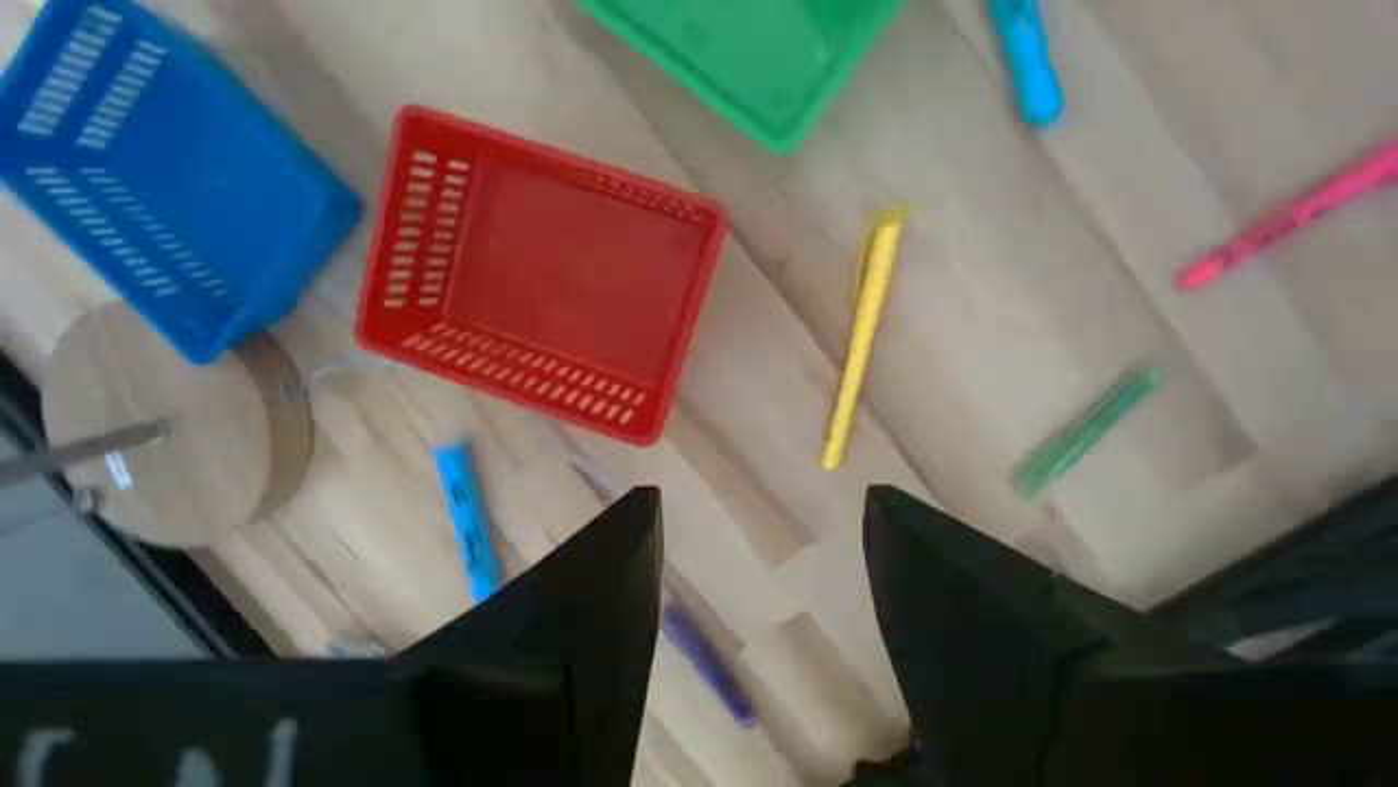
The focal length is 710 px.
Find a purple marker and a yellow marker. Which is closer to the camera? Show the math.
Purple marker: pixel (704, 659), depth ≈ 39.8 cm
Yellow marker: pixel (863, 337), depth ≈ 34.9 cm
Comparison: 34.9 < 39.8
Closer to the camera: yellow marker
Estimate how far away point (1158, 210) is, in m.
0.33
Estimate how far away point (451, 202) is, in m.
0.35
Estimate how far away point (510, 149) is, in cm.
31.7
